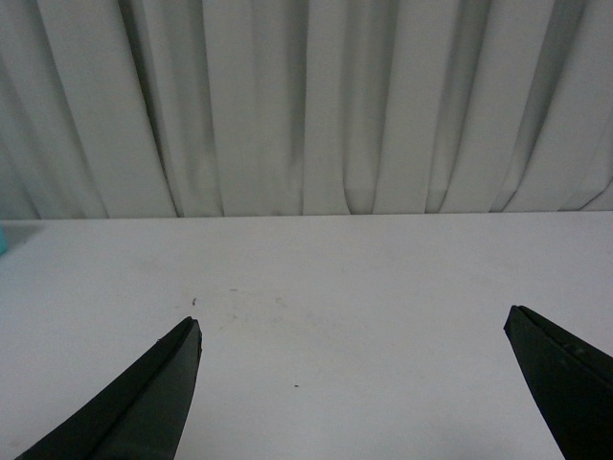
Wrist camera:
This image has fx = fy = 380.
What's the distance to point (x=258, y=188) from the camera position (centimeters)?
59.8 cm
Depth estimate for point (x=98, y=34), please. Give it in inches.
18.7 in
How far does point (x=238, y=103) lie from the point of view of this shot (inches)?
20.6 in
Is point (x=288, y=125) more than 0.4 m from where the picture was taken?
Yes
